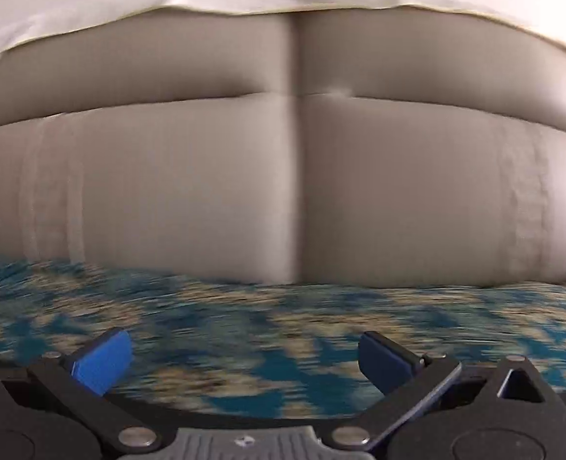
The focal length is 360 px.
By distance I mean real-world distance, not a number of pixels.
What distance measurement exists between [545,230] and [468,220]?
142 millimetres

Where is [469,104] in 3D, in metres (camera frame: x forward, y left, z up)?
(0.462, -0.275, 0.182)

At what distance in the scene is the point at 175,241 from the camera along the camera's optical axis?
431mm

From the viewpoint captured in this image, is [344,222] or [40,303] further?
[344,222]

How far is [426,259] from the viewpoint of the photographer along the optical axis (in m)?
0.437

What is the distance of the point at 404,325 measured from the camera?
313 millimetres

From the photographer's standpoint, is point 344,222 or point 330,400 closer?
point 330,400

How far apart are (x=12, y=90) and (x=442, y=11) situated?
691 mm

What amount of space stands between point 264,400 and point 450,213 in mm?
336

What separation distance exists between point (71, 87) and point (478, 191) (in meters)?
0.590

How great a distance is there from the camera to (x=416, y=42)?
1.492 ft

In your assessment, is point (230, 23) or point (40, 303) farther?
point (230, 23)

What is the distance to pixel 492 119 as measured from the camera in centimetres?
44.5

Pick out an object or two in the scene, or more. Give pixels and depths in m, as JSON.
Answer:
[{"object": "sofa backrest", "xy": [298, 175], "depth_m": 0.456}, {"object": "throw", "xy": [249, 323], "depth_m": 0.315}]

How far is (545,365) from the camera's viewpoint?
23.0cm

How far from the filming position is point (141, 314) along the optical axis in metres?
0.321

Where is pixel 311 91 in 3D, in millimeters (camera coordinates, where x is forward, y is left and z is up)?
(481, -42, 192)

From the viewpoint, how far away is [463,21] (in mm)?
447
